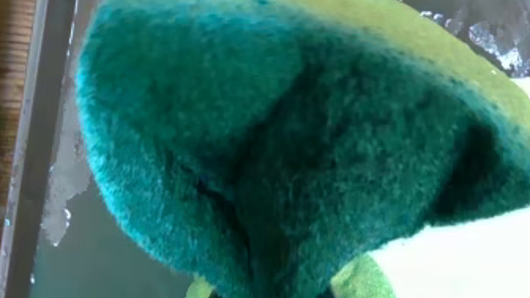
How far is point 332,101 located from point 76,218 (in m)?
0.181

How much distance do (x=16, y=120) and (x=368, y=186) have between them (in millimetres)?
176

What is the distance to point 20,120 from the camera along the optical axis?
0.642ft

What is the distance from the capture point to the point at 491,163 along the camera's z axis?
0.071 metres

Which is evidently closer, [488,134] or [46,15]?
[488,134]

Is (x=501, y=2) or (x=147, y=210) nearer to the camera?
(x=147, y=210)

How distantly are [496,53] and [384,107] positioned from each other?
23.3 cm

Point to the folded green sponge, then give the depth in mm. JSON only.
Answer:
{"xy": [292, 122], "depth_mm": 71}

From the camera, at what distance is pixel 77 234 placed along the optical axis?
225 mm

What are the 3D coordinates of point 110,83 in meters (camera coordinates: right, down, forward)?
(-0.021, -0.009, 0.071)

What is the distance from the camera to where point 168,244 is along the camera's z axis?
76 millimetres

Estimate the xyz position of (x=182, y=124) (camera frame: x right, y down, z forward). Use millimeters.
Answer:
(-11, -4, 72)

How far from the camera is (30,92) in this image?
0.639 feet

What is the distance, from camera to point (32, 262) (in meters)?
0.222

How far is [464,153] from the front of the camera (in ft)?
0.235

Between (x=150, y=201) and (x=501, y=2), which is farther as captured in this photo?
(x=501, y=2)

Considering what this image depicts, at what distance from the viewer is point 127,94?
7.2 cm

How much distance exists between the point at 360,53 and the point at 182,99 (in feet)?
0.082
